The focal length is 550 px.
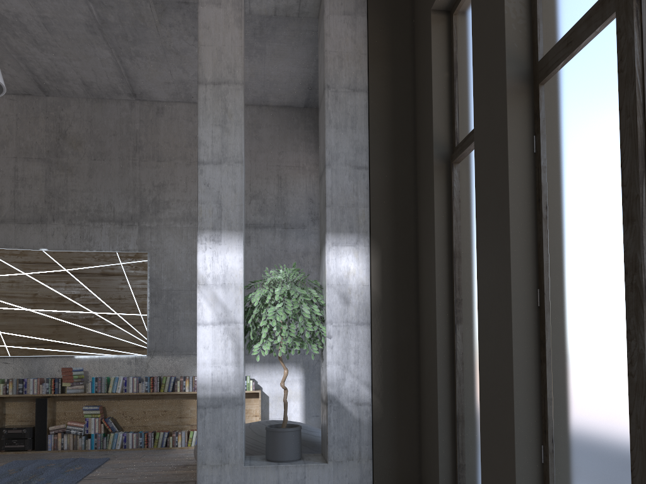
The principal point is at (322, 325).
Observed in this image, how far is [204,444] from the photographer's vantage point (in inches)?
190

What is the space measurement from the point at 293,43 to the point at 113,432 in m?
5.69

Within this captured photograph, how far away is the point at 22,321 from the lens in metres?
7.80

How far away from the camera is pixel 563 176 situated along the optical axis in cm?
304

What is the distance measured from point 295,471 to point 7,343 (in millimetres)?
5197

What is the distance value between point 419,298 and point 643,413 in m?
2.83

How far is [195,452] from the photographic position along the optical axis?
239 inches

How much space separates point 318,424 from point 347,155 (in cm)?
448

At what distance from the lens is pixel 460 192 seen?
4578 mm

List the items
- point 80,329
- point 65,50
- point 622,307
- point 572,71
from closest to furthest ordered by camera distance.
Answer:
point 622,307, point 572,71, point 65,50, point 80,329

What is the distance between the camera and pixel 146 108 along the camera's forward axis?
8.26 metres

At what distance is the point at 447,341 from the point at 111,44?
5515mm

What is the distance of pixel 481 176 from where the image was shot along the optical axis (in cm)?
366

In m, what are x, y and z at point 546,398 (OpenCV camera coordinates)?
(1.28, 0.42, 3.16)

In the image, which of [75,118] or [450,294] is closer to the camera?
[450,294]

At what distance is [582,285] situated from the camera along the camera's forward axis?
9.41 ft

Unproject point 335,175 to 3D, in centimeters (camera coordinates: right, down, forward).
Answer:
(11, -137, 506)

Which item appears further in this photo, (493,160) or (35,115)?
(35,115)

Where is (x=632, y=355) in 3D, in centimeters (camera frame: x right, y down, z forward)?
(134, 13, 239)

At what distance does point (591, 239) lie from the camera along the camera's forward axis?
110 inches

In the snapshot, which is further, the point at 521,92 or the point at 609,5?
the point at 521,92

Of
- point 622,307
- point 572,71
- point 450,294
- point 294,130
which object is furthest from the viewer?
point 294,130

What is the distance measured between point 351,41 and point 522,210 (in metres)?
2.86
